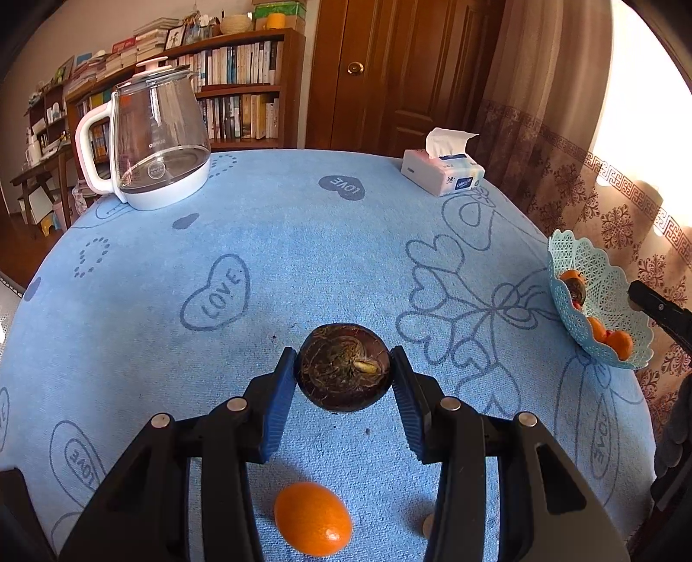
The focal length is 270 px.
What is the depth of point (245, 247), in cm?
24.5
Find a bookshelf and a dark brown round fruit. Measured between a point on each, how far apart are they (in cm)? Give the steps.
Bookshelf: at (242, 95), depth ≈ 89.0 cm
Dark brown round fruit: at (344, 372), depth ≈ 10.3 cm
Offset in the image plane ≈ 97.4 cm
Depth offset = 89.0 - 10.3 = 78.7 cm
Straight-line distance = √(offset in the image plane² + depth offset²) = √(97.4² + 78.7²) = 125.2 cm
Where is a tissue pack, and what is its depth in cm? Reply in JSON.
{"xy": [441, 169], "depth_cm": 35.3}
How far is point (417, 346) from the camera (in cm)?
19.6
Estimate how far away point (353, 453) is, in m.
0.137
